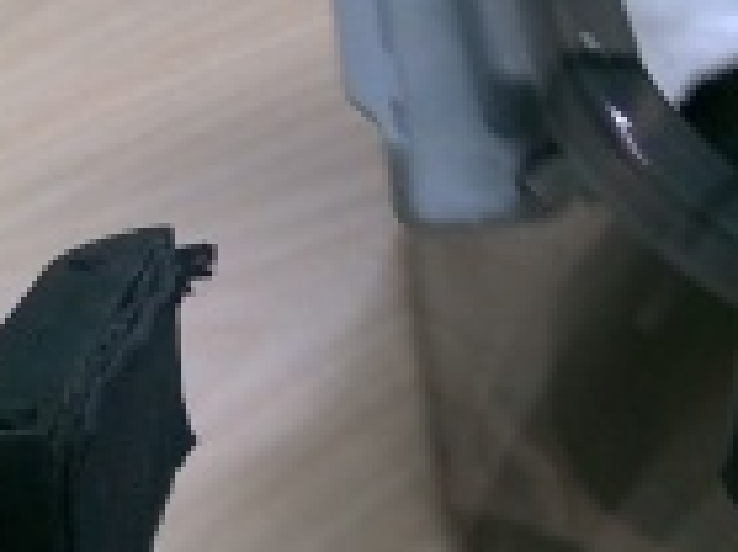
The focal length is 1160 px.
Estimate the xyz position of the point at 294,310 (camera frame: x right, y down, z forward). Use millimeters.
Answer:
(-17, 8, 269)

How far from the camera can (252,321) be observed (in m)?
0.264

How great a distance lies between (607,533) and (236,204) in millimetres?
132

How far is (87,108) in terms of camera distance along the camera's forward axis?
0.298 metres

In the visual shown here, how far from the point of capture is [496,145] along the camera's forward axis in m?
0.160

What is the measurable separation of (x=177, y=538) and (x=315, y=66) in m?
0.152

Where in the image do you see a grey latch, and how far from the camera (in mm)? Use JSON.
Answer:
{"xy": [411, 29], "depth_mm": 171}

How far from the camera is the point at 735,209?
0.374ft

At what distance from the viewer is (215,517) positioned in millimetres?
230

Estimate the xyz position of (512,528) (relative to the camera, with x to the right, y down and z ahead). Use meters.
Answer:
(0.026, 0.047, 0.214)

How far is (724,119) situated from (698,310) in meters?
0.040

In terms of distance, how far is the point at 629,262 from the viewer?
0.457 ft

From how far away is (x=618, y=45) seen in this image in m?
0.133

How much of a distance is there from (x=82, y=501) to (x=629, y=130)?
0.228 feet

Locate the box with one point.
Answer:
[570,289]

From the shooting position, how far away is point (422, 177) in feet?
0.519
